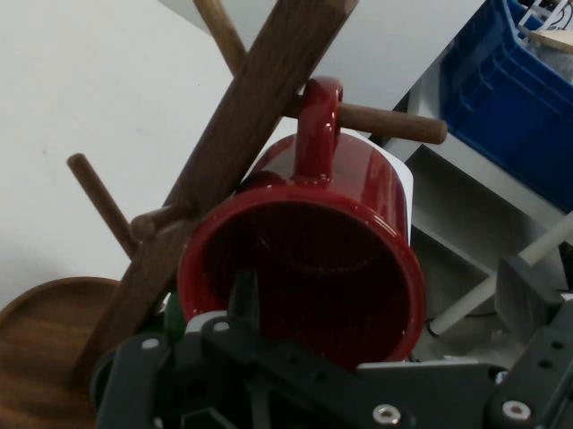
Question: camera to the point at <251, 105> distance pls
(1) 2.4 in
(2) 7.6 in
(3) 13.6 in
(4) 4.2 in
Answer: 2

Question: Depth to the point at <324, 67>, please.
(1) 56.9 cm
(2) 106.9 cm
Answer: 2

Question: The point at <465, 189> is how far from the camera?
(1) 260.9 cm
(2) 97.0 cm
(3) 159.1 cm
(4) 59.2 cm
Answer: 3

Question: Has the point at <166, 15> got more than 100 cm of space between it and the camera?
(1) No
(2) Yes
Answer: 1

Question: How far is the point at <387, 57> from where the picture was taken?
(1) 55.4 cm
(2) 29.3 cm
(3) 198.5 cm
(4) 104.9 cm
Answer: 4

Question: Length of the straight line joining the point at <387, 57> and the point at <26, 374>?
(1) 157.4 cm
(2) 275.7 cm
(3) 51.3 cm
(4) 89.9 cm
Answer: 4

